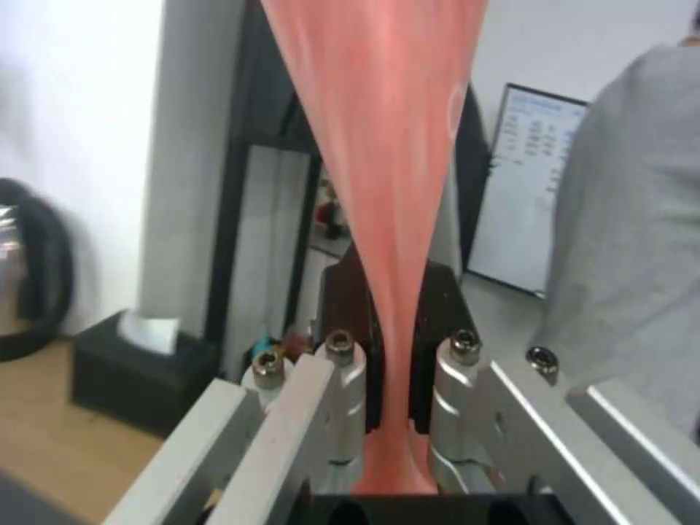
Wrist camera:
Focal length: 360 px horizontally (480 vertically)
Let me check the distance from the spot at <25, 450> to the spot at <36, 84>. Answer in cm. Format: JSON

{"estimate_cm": 56.5}

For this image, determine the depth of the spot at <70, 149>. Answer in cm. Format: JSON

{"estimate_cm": 72.8}

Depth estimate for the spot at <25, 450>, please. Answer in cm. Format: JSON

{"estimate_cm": 49.3}

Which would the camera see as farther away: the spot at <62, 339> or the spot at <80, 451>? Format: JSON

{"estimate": "spot at <62, 339>"}

